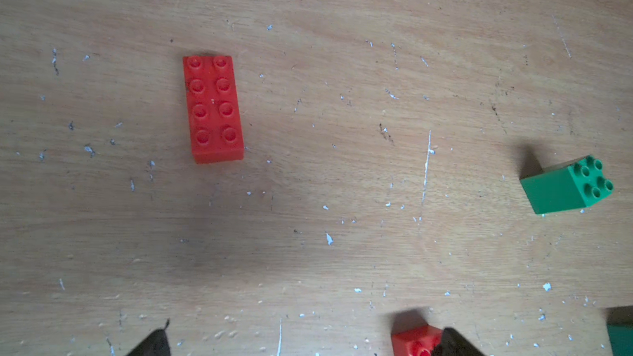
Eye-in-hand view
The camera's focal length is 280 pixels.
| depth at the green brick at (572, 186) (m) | 0.21 |
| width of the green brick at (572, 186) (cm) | 3 |
